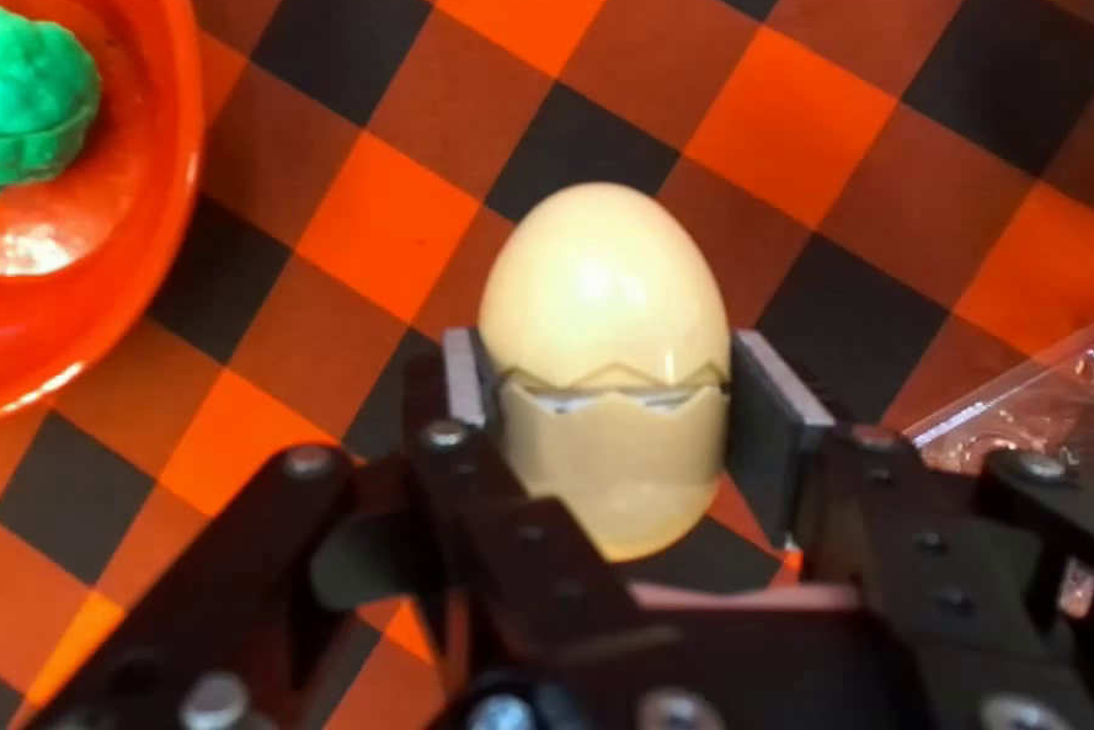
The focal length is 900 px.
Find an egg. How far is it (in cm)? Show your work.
Location: (602, 288)
Edges: (570, 187), (656, 552)
Span in pixels = sqrt((656 - 570)^2 + (552 - 187)^2) = 375 px
Actual span ≈ 6.5 cm
Depth = focal length * actual span / span in pixels = 900 * 6.5 / 375 = 15.6 cm
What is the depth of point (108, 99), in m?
0.273
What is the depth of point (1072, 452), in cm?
24.1
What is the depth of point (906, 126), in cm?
24.7
